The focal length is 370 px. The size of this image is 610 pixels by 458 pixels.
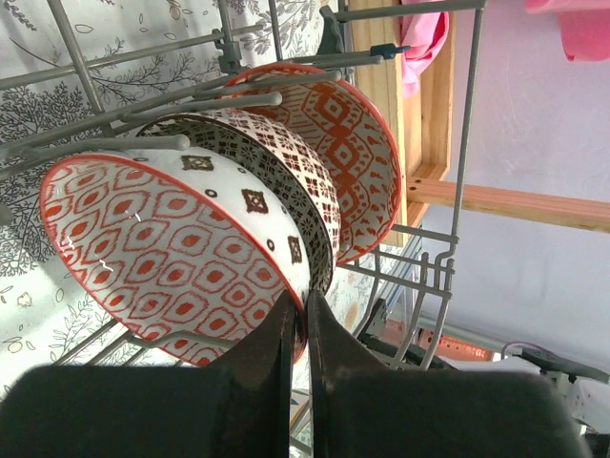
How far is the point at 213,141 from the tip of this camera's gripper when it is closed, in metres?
0.066

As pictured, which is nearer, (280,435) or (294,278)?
(280,435)

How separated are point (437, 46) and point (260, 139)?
33.5cm

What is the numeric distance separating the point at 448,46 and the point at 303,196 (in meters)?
0.509

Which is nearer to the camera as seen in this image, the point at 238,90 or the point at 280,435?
the point at 280,435

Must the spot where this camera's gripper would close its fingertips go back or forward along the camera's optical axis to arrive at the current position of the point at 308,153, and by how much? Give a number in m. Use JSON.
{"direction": "forward", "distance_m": 0.020}

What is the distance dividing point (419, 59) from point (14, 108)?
380mm

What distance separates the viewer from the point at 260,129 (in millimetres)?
156

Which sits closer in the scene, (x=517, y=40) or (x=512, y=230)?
(x=517, y=40)

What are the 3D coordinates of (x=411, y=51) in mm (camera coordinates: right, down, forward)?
(110, -195, 392)

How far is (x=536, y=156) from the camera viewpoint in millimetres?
561

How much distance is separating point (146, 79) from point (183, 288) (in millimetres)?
122

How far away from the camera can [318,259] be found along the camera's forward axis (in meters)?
0.153

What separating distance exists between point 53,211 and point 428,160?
603mm

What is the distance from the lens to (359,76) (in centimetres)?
41.1

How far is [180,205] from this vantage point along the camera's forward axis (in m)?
0.175

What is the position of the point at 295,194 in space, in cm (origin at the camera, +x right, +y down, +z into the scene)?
(-0.5, -1.6, 15.0)

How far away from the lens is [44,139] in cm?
17.2

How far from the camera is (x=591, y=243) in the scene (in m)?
0.600

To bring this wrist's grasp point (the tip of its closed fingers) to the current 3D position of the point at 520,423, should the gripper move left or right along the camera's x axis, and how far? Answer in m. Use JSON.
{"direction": "right", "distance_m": 0.021}

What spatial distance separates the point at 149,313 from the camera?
182 millimetres

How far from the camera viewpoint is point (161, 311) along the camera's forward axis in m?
0.184

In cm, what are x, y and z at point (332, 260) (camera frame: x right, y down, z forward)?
(1.0, 1.1, 15.6)

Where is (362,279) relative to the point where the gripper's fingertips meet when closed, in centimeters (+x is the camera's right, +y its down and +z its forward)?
(8.7, 5.0, 41.5)

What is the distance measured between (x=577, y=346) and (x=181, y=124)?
0.853m

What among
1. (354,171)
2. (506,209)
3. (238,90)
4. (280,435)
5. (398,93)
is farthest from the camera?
(506,209)

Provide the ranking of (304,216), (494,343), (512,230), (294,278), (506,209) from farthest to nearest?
1. (494,343)
2. (512,230)
3. (506,209)
4. (304,216)
5. (294,278)
